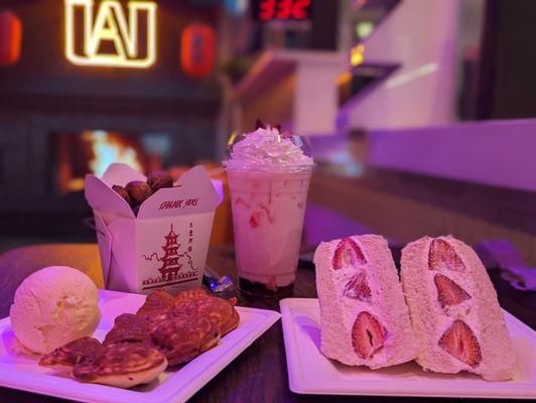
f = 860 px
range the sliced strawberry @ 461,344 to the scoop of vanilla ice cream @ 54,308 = 31.3 cm.
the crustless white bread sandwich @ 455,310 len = 12.3 cm.
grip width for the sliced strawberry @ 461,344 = 2.4 cm.
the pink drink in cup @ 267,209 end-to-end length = 16.0 cm.
